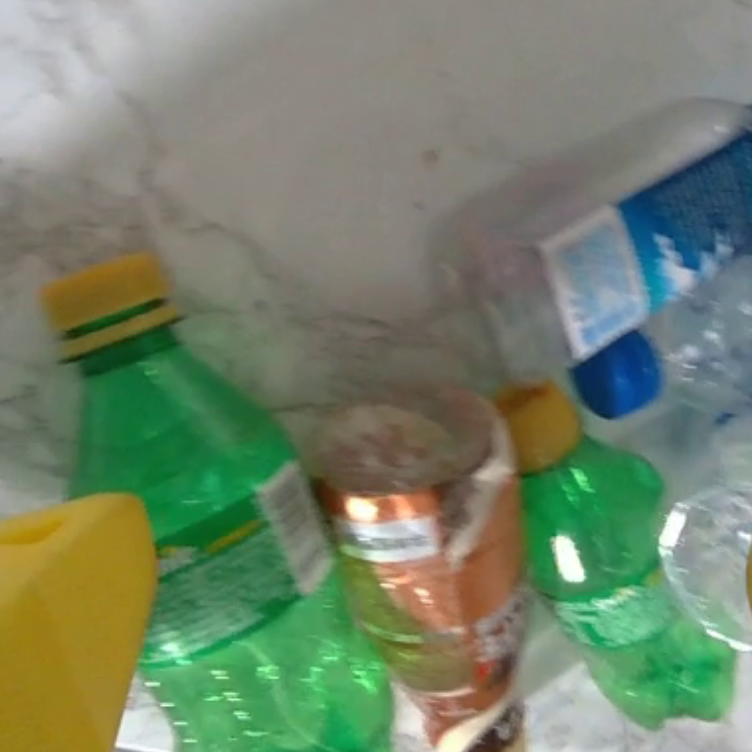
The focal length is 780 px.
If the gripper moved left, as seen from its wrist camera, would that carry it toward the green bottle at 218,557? yes
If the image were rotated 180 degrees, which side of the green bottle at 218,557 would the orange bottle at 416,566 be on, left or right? left
